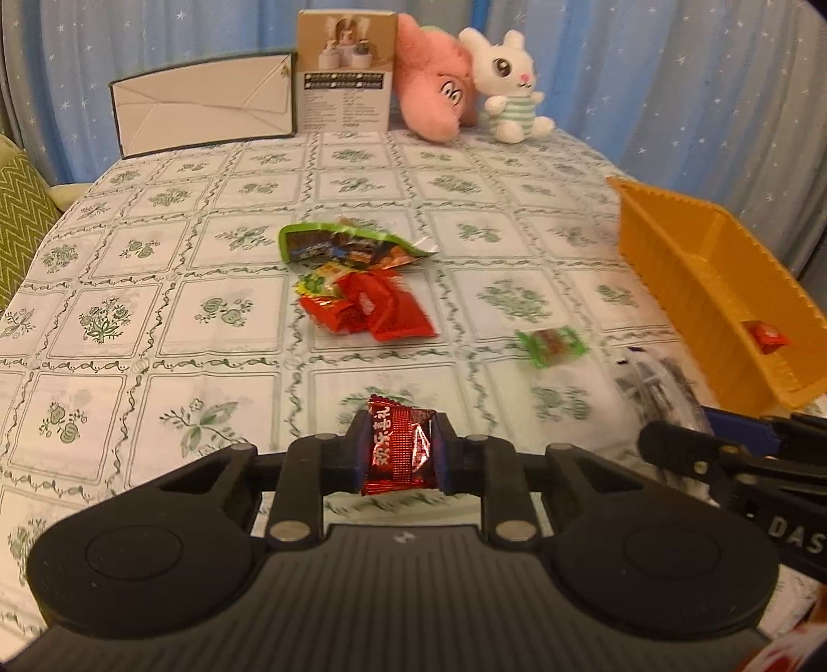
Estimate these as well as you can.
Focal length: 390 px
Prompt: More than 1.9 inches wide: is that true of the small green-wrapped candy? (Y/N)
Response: N

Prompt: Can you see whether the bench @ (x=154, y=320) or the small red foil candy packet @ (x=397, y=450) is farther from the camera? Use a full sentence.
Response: Between the bench and the small red foil candy packet @ (x=397, y=450), the object deeper in the scene is the bench.

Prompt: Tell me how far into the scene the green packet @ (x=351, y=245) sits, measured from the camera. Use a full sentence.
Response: The camera is separated from the green packet @ (x=351, y=245) by 10.3 inches.

